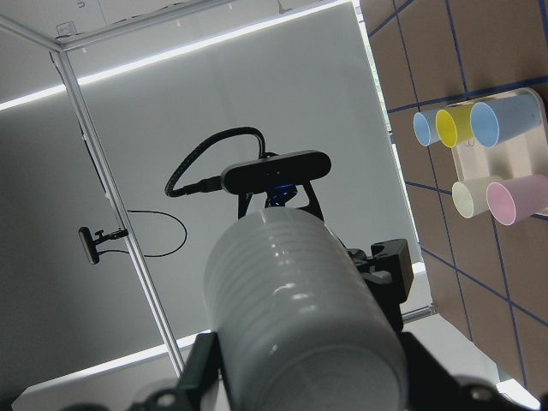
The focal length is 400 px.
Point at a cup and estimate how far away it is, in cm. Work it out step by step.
Position in the image: (515, 199)
Edge pixels: (515, 178), (523, 218)
Span in the image = sqrt((523 - 515)^2 + (218 - 178)^2) = 41 px
Physical span: about 7.0 cm
Depth = focal length * physical span / span in the image = 400 * 7.0 / 41 = 68.3 cm
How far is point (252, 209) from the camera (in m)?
0.329
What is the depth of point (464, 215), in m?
0.817
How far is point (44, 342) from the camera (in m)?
2.445
